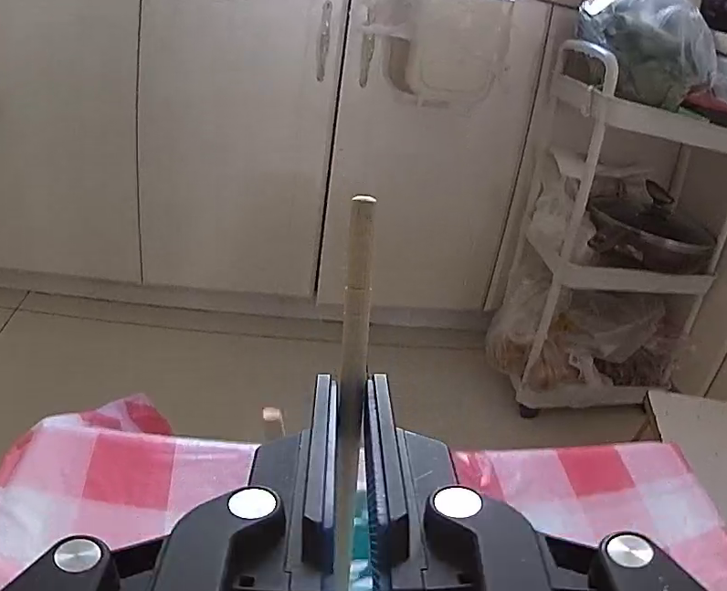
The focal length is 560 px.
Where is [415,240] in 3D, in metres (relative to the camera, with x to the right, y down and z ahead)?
(0.102, -0.108, 1.107)

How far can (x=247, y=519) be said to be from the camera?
0.242 feet

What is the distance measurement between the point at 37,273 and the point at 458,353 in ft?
3.105

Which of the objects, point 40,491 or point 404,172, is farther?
point 404,172

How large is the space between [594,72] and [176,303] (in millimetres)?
939

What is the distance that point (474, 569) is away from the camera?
2.56 inches

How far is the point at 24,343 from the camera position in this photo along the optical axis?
1007 millimetres

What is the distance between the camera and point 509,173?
1041mm

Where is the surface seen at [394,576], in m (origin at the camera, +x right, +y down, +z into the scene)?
(0.004, 0.037, 0.067)

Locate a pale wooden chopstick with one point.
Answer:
(358, 288)

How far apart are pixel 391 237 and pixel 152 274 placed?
1.649 feet

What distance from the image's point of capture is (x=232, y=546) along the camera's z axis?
0.069 meters

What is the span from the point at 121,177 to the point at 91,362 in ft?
1.203

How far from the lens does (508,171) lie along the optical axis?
1.039 metres

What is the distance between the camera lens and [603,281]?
89.3cm

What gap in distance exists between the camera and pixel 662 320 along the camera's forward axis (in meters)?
1.045

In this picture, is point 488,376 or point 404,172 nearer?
point 404,172

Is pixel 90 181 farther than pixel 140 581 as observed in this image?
Yes
